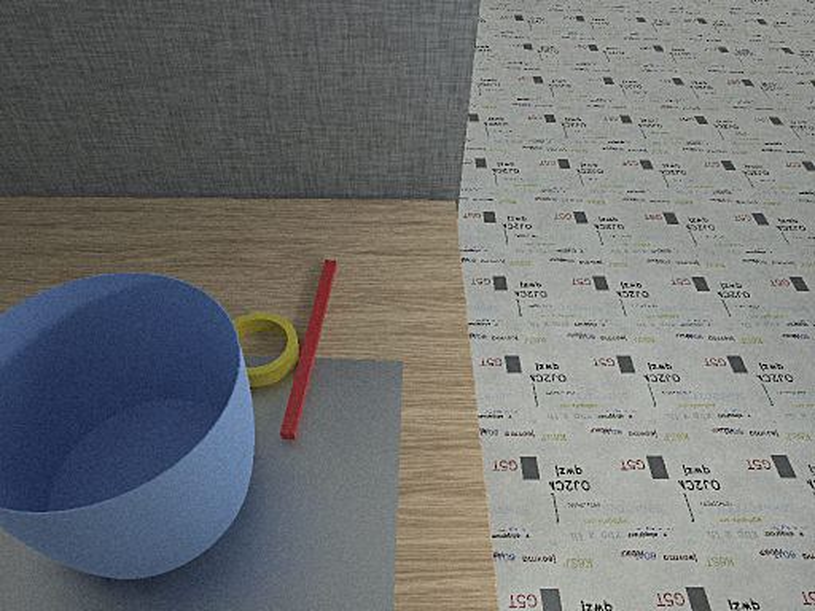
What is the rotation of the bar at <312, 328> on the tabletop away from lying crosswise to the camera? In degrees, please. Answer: 85°
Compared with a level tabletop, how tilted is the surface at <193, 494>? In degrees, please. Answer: 88°
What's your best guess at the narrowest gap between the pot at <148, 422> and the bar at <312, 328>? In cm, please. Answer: 3.4 centimetres
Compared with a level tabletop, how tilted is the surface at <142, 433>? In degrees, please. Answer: 0°
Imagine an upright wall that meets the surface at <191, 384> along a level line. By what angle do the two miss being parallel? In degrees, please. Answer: 12°
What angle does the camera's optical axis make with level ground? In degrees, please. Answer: 48°
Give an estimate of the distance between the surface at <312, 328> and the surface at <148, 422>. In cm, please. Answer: 22.0 centimetres
